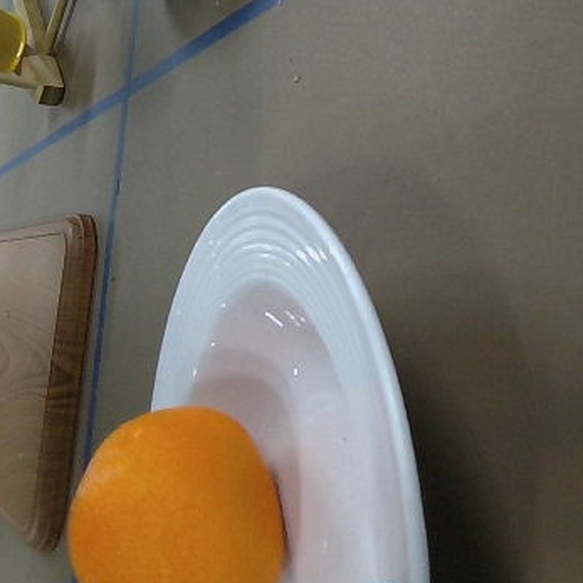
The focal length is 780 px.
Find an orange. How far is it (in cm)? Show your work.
Position in the image: (175, 514)
Opposite edges: (71, 510), (279, 510)
Apparent span = 279 − 71 = 208 px
Physical span ≈ 6.5 cm
Depth = focal length × physical span ÷ apparent span = 780 × 6.5 ÷ 208 = 24.4 cm
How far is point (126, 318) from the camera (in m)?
0.448
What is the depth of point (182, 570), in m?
0.218
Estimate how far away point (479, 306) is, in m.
0.224
